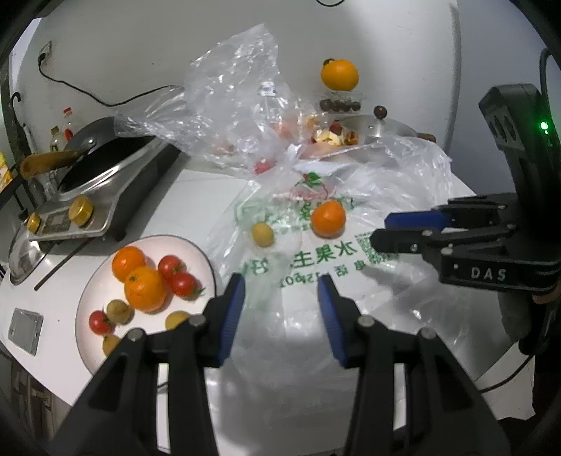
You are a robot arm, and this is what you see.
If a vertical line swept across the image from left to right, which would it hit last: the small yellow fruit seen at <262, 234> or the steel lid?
The steel lid

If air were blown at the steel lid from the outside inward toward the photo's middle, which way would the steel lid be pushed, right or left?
Left

